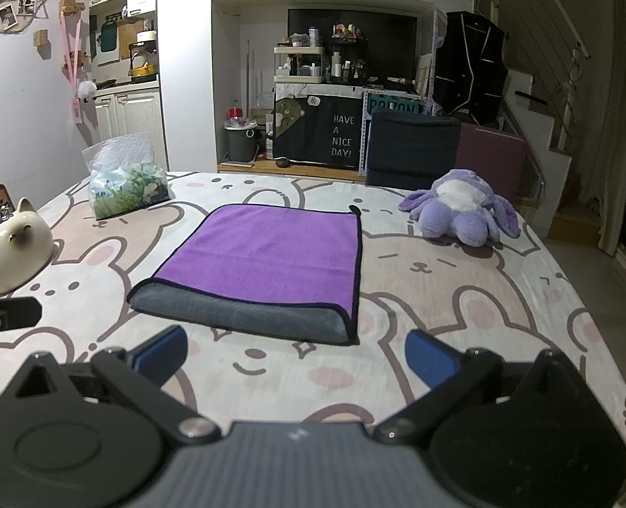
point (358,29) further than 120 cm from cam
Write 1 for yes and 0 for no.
1
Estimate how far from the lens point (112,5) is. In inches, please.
I'd say 76.2 in.
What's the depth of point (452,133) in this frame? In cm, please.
The camera is 124.9 cm from point (452,133).
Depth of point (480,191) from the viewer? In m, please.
The camera is 0.614 m from point (480,191).
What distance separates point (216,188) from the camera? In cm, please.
Depth: 75.5 cm.
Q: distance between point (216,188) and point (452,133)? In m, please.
Roughly 1.002 m in a straight line.
